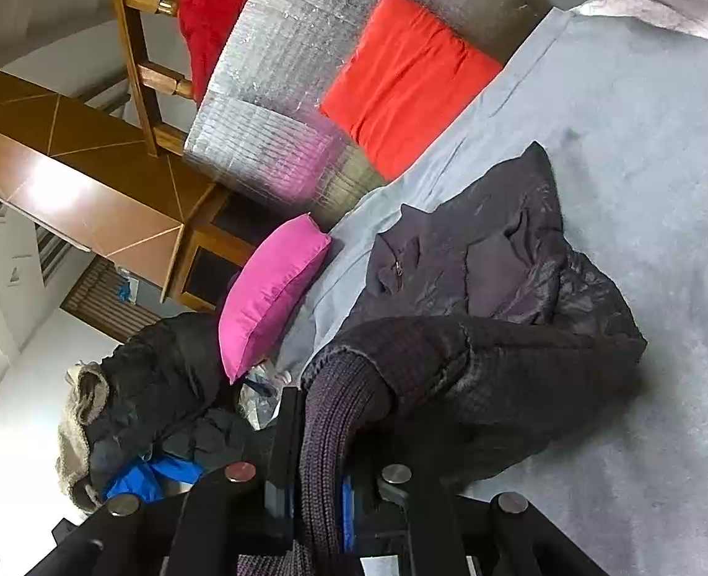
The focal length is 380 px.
- the point at <77, 166> depth estimate (cm): 96.0
- z offset the point at <91, 313> from the point at <310, 211> (cm): 223.4
- the point at <410, 278> depth (cm): 54.2
- measured depth of the point at <456, 134> (cm): 66.1
- depth reading for the point at <612, 467> (cm): 18.3
- the point at <456, 134> ↔ the point at <91, 313> distance (cm): 418.8
